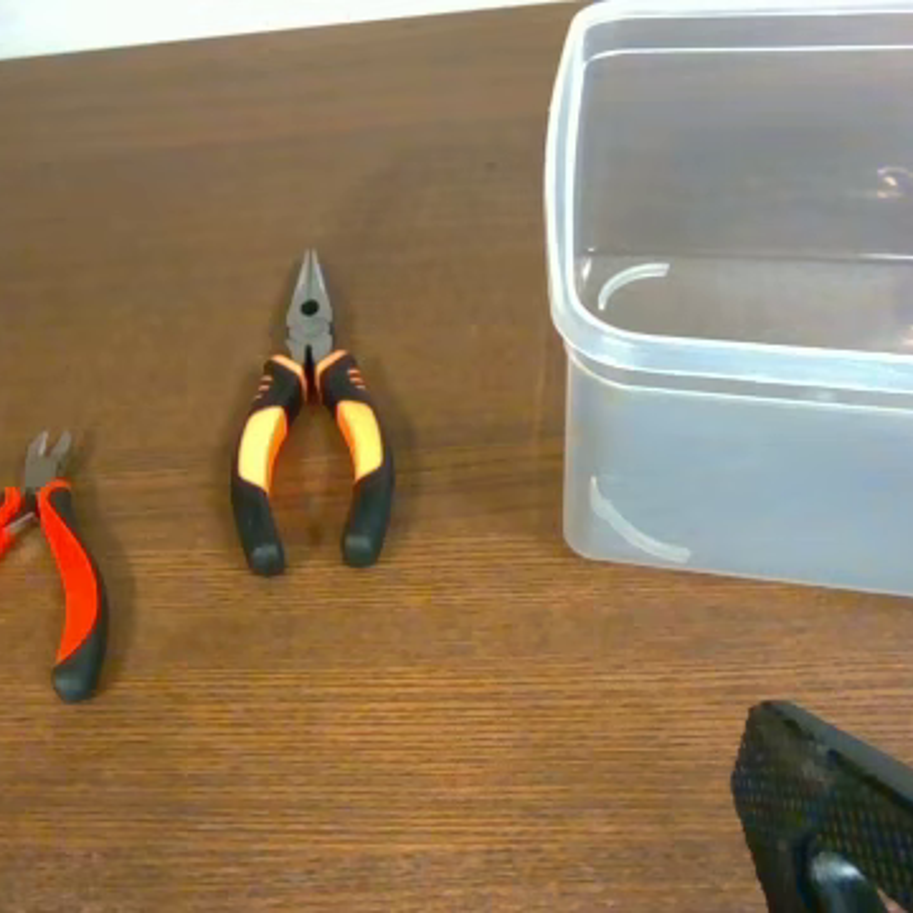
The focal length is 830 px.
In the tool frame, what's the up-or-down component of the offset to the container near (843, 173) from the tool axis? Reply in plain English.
You need 32 millimetres up.

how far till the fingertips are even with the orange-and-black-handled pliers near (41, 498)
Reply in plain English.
Something like 175 millimetres.

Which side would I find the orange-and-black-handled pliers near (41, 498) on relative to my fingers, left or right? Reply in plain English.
Left, that's it.

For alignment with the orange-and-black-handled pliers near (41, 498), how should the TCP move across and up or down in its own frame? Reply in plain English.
Go 106 millimetres left and 64 millimetres down.

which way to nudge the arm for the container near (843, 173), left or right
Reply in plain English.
I'm going with right.

